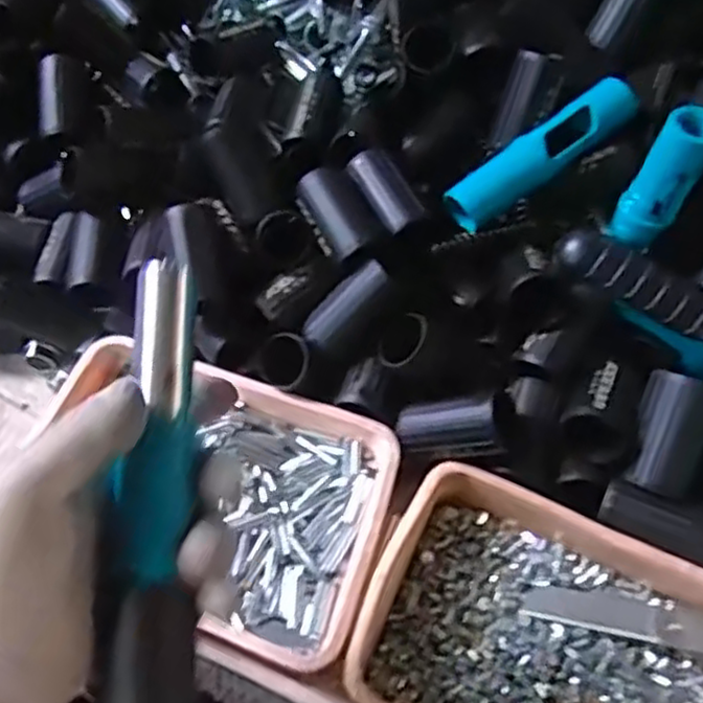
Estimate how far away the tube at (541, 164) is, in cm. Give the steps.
Endpoints: (454, 218), (629, 87)
True span ~ 13.2 cm
Apparent span = sqrt((629 - 454)**2 + (218 - 87)**2) = 219 px
Focal length ~ 720 px
Depth = focal length * true span / apparent span = 720 * 13.2 / 219 = 43.4 cm
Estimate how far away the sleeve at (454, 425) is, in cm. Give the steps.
Endpoints: (396, 433), (514, 421)
True span ~ 6.6 cm
Apparent span = sqrt((514 - 396)**2 + (433 - 421)**2) = 119 px
Depth = focal length * true span / apparent span = 720 * 6.6 / 119 = 39.9 cm
